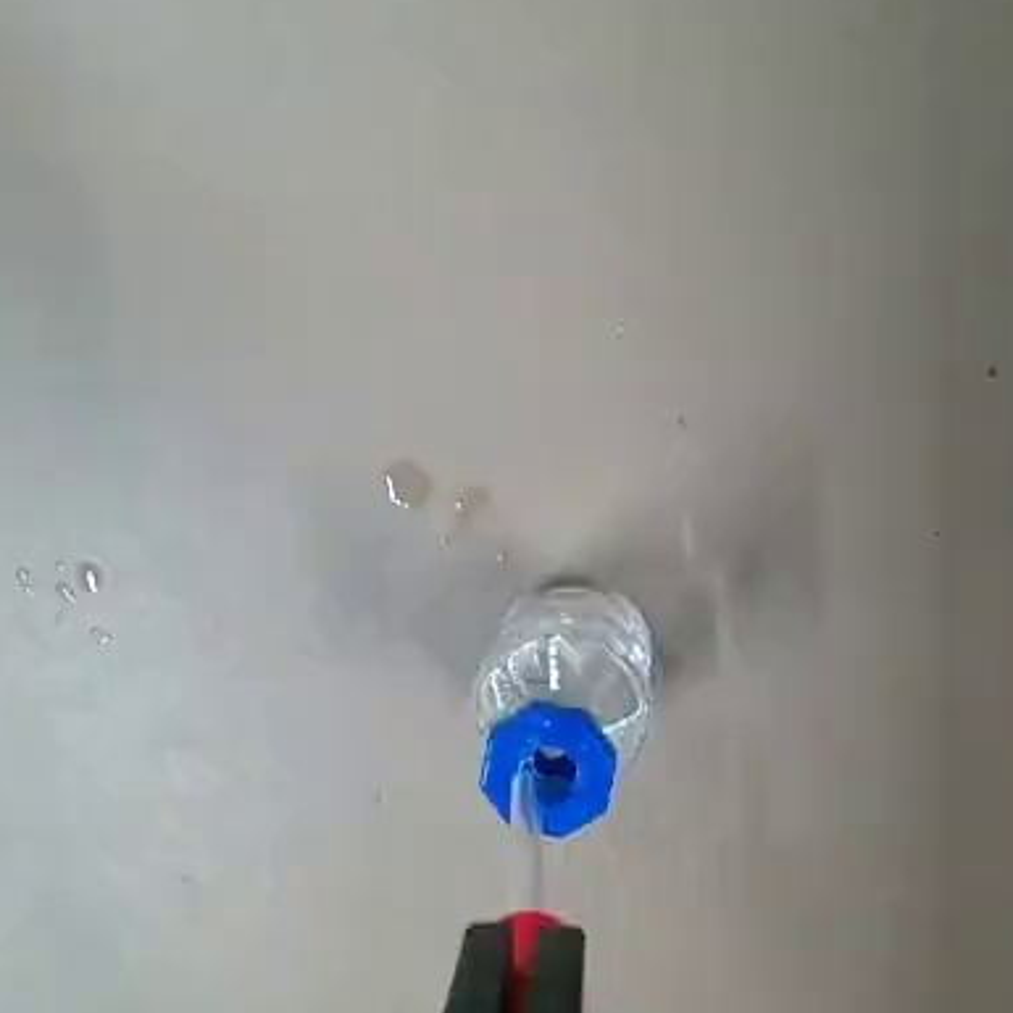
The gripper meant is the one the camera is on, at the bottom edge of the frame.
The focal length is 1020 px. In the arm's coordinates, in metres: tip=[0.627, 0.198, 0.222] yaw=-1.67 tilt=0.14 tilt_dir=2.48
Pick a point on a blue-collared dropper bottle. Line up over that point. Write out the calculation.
Blue-collared dropper bottle: at (569, 688)
Spot straight below the gripper: (585, 727)
Error right in the image ≈ -0.006 m
Error up in the image ≈ 0.005 m
Image right, in the arm's axes = (cos(yaw), sin(yaw)) = (cos(-1.67), sin(-1.67)) = (-0.099, -0.995)
Image up, in the arm's axes = (-sin(yaw), cos(yaw)) = (0.995, -0.099)
Move = error right · image right + error up · image up = -0.006 · (-0.099, -0.995) + 0.005 · (0.995, -0.099) = (0.006, 0.005) m
New position = tip + move = (0.627, 0.198) + (0.006, 0.005) = (0.633, 0.203) m
Distance to move = √(0.006² + 0.005²) = 0.008 m
Lined up already (within 0.02 m)? 0.008 < 0.02, so yes
